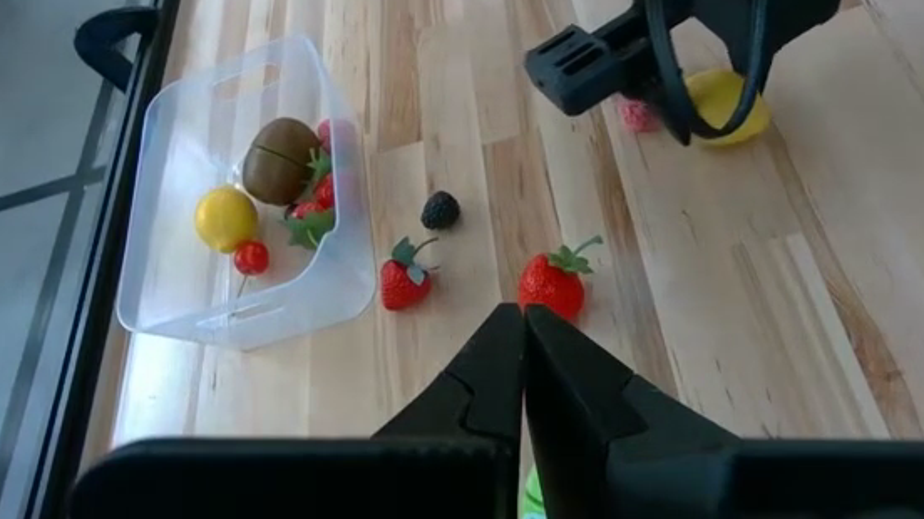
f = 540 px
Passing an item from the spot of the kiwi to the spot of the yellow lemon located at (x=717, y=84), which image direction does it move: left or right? right
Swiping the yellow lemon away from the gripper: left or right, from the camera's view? right
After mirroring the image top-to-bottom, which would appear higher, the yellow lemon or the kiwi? the kiwi
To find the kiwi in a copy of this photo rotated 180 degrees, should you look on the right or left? right
